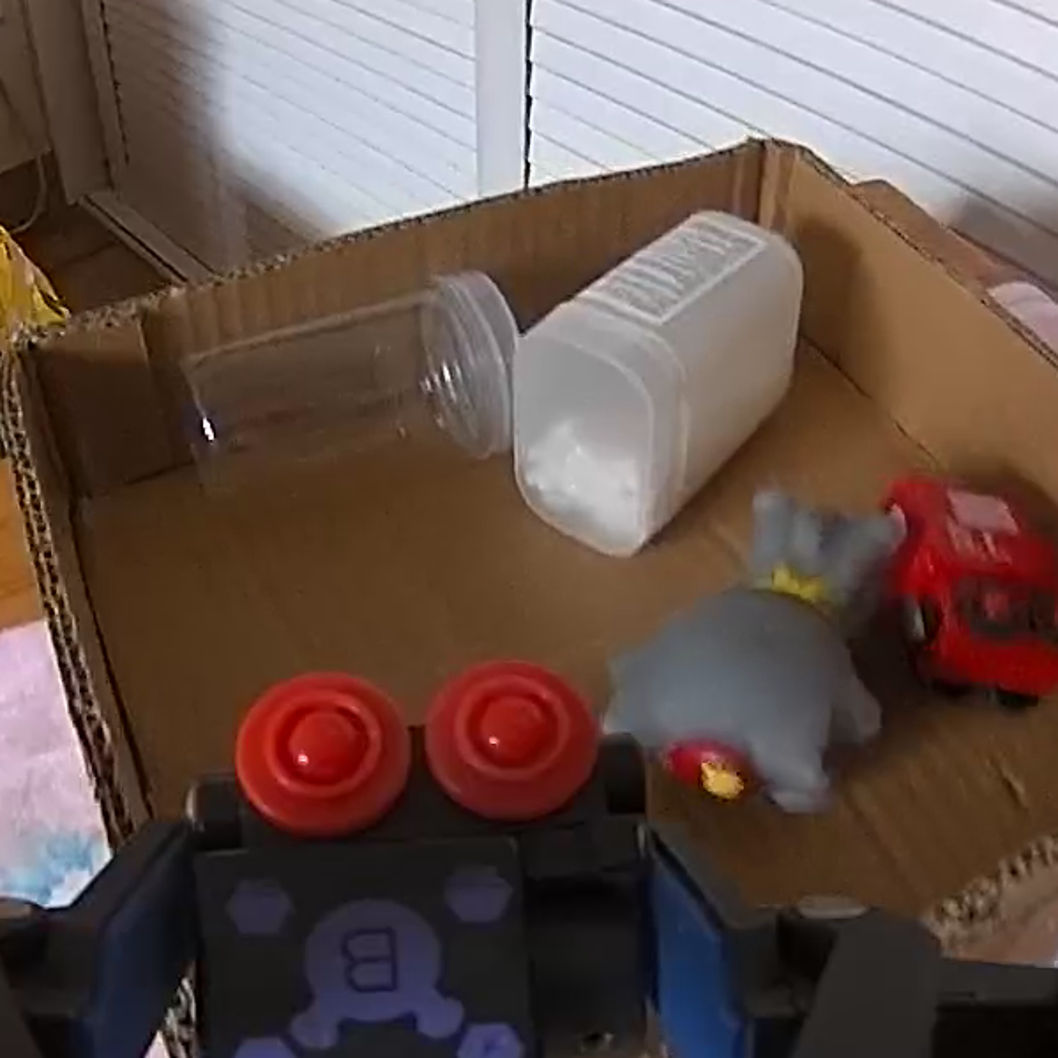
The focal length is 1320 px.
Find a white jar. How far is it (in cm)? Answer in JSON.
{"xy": [643, 382], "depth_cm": 31.7}
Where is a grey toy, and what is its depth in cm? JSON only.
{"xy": [742, 693], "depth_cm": 26.5}
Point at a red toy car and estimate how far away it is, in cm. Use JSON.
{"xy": [986, 597], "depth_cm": 29.3}
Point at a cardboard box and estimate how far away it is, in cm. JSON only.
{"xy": [986, 820], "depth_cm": 28.7}
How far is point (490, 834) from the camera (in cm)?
13.8
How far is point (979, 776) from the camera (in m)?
0.29
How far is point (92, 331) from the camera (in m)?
0.35
